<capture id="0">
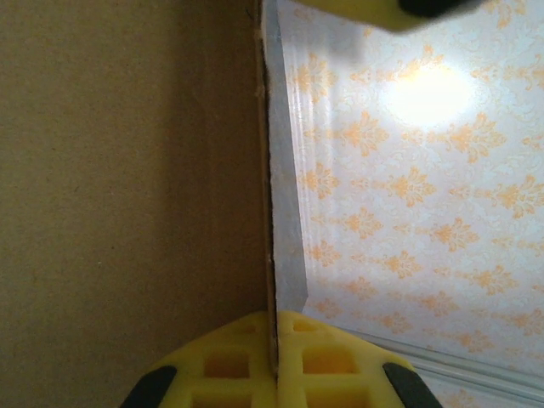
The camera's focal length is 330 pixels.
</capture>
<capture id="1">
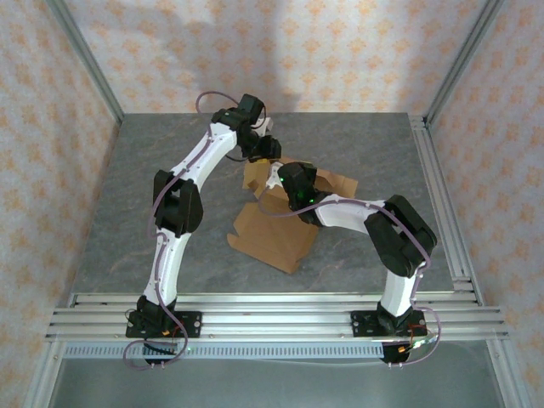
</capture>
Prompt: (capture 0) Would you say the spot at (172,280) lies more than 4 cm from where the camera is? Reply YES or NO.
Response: YES

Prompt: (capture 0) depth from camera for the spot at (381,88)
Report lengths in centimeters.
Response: 37.9 cm

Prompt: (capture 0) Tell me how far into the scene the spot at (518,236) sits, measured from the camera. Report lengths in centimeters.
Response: 41.9 cm

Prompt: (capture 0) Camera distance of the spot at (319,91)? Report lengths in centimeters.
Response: 40.6 cm

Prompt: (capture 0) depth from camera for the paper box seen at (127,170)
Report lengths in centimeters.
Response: 9.2 cm

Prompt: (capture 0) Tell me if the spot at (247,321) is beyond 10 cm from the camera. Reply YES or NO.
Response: NO

